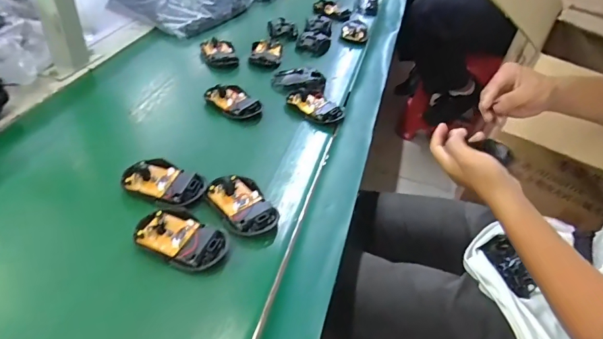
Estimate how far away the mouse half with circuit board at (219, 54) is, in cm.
73.1
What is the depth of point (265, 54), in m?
0.738
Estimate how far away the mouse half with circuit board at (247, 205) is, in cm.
45.5
